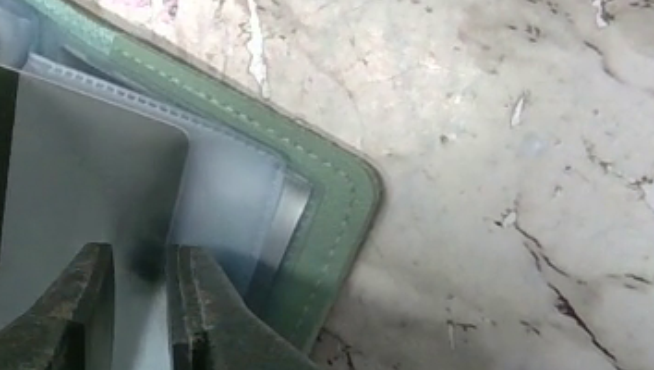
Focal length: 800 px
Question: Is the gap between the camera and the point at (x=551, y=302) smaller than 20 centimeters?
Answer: yes

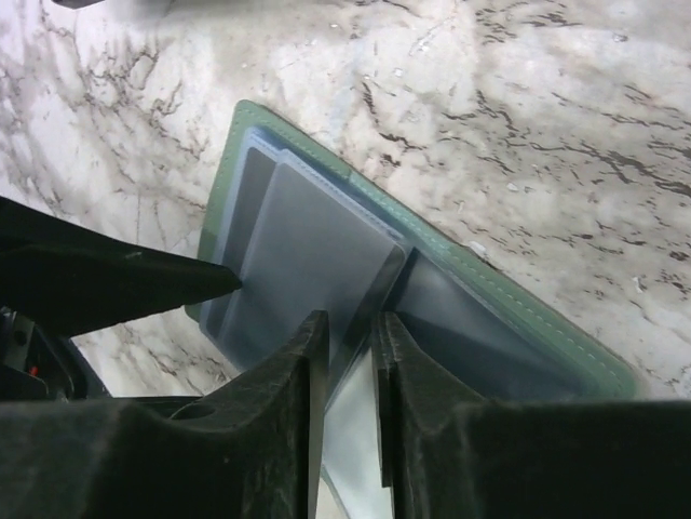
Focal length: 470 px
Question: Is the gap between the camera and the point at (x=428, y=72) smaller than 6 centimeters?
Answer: no

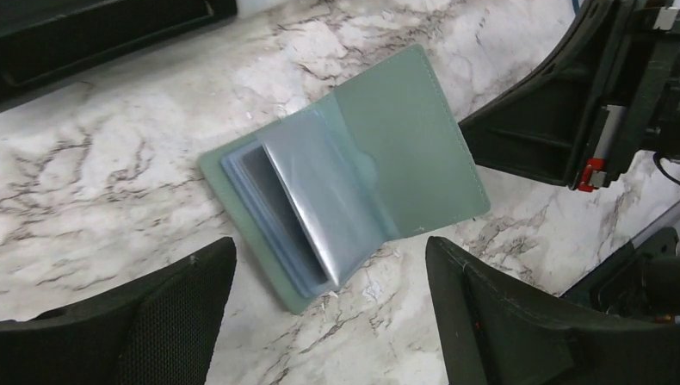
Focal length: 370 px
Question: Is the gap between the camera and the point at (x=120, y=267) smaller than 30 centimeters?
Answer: yes

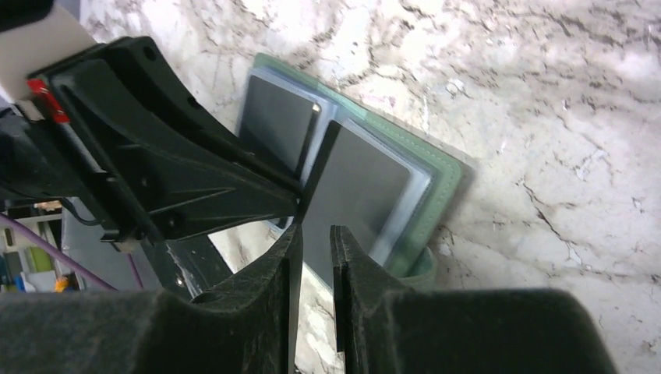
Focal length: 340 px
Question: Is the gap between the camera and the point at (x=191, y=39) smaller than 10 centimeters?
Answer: no

